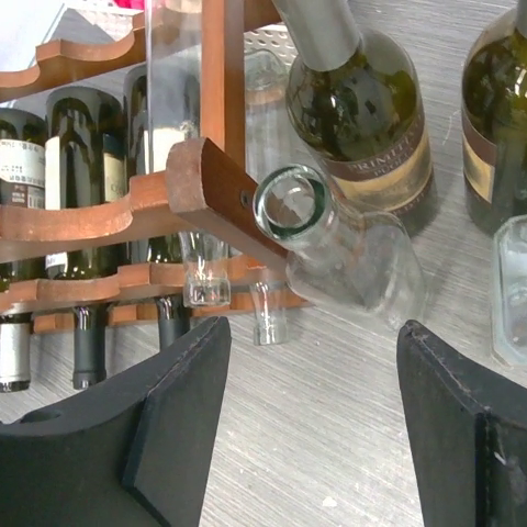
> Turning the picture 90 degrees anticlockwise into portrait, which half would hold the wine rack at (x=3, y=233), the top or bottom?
bottom
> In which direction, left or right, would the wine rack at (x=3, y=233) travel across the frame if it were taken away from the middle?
left
